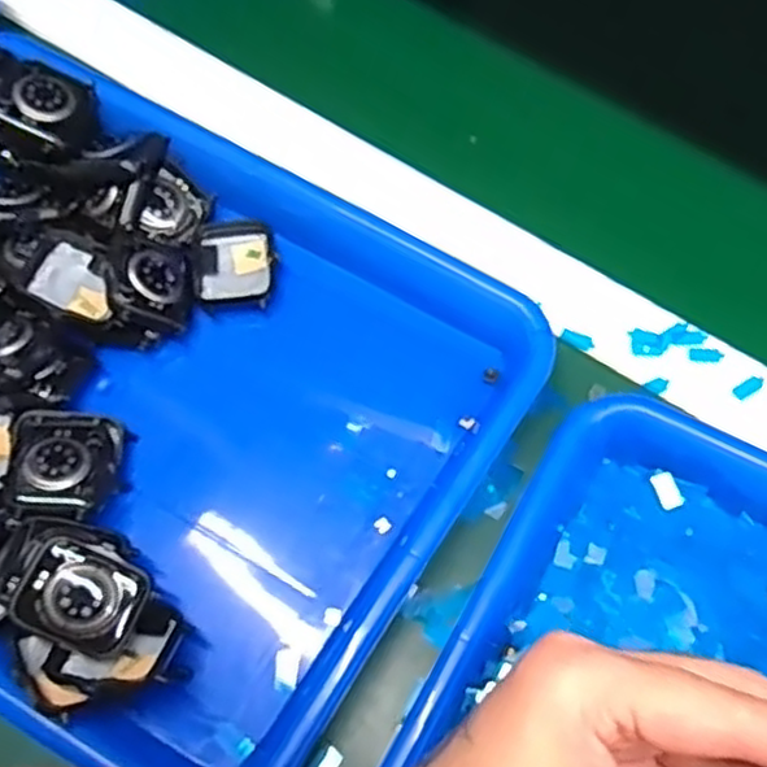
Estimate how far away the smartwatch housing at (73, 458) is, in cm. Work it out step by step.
Endpoints: (7, 467), (124, 467)
True size ≈ 4.7 cm
Apparent size = 124 - 7 = 117 px
Focal length ≈ 850 px
Distance from the camera = focal length × true size / apparent size = 850 × 4.7 / 117 = 34.1 cm
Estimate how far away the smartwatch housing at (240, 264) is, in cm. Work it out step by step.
Endpoints: (235, 222), (235, 305)
True size ≈ 3.8 cm
Apparent size = 305 - 222 = 83 px
Distance from the camera = focal length × true size / apparent size = 850 × 3.8 / 83 = 38.9 cm
